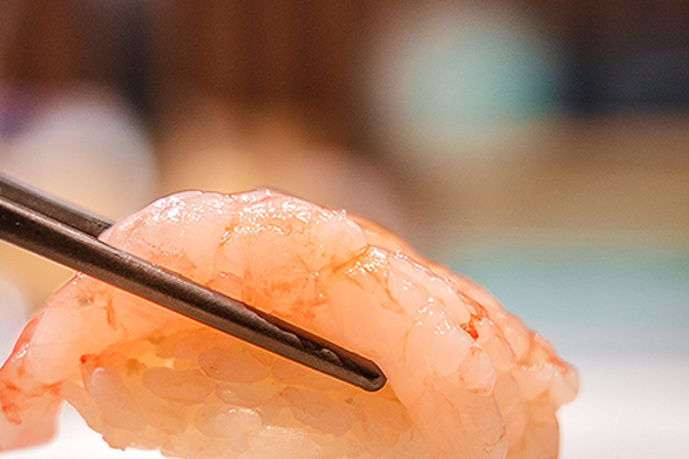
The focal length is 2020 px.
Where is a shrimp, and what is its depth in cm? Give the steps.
Position in the image: (292, 408)
Edges: (44, 309), (556, 429)
Apparent size = sqrt((556 - 44)^2 + (429 - 309)^2) = 526 px
True size ≈ 5.6 cm
Depth = focal length * true size / apparent size = 2020 * 5.6 / 526 = 21.5 cm
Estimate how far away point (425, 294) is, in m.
0.212
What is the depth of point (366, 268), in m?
0.212
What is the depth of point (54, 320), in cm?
21.6
